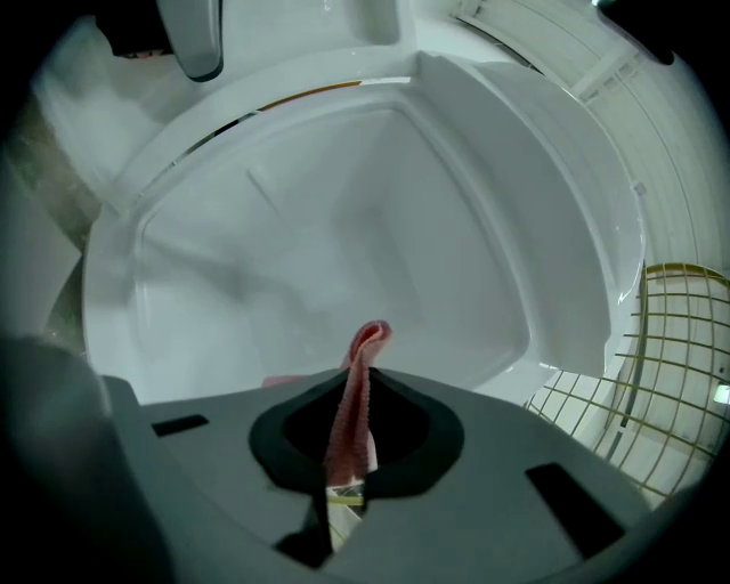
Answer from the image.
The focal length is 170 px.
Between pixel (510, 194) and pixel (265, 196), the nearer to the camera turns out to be pixel (510, 194).
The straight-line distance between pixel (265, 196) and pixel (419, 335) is 26.4 cm.
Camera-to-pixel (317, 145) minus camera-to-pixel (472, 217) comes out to 2.8 cm.
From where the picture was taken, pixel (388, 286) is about 25.6 cm away.
